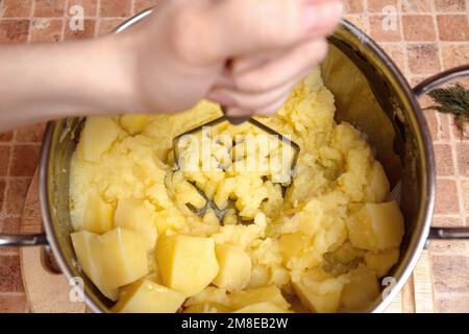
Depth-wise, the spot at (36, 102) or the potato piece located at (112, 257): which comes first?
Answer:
The spot at (36, 102) is nearer the lens.
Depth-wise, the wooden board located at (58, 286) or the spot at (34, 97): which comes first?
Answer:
The spot at (34, 97) is nearer the lens.
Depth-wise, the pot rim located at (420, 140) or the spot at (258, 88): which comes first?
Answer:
The spot at (258, 88) is nearer the lens.
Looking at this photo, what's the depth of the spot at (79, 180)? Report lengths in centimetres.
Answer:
It's 46.6 centimetres away.
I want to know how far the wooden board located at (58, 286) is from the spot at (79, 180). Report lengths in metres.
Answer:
roughly 0.064 metres
